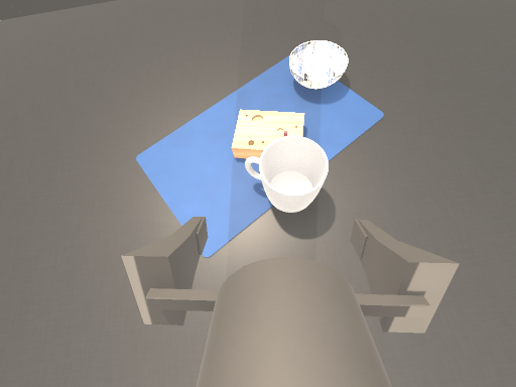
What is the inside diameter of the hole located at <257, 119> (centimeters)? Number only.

2.2

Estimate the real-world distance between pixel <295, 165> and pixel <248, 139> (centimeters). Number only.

9.9

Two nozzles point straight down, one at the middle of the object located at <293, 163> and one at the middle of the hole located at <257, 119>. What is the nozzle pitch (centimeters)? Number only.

14.7

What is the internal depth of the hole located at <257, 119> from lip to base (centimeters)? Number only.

0.6

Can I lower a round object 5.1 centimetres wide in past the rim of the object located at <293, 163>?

Yep.

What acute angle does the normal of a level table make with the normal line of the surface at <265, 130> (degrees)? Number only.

0

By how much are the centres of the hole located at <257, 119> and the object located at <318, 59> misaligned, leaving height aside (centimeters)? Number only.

17.8

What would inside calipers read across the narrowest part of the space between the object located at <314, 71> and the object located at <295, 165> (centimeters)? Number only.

16.5

